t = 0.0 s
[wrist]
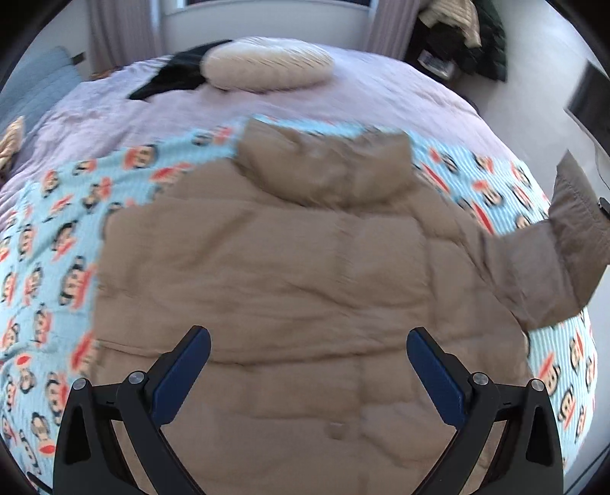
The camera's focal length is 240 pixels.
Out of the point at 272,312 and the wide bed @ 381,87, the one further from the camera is the wide bed @ 381,87.
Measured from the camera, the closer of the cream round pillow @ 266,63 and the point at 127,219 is the point at 127,219.
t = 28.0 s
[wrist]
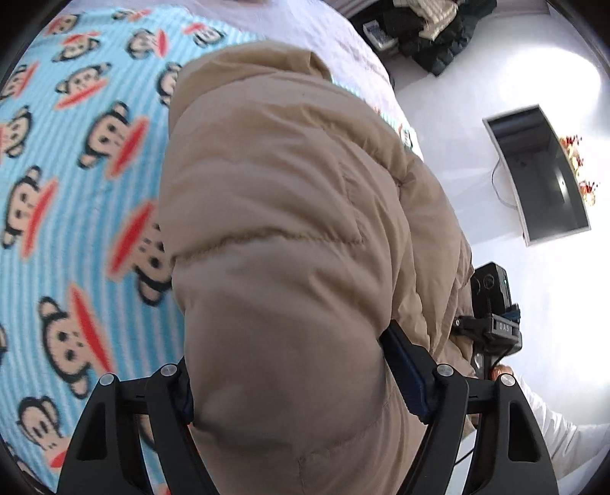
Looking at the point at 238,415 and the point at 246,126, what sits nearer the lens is the point at 238,415.
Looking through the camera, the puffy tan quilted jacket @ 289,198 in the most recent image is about 8.3 cm away.
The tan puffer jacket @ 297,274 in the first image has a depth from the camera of 20.6 cm.
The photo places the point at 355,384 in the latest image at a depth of 8.3 cm.
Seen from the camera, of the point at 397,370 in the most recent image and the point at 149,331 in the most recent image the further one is the point at 149,331 in the most recent image.
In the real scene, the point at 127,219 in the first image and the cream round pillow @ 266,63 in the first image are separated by 45.8 cm, point to point.
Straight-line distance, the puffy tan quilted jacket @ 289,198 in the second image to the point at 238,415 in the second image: 8.1 cm.
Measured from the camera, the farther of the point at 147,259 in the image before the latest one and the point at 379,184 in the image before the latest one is the point at 379,184 in the image before the latest one.
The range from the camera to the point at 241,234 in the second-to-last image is 21.3 cm.
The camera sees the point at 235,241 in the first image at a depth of 20.9 cm.
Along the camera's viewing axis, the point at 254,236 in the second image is 7.9 cm out.
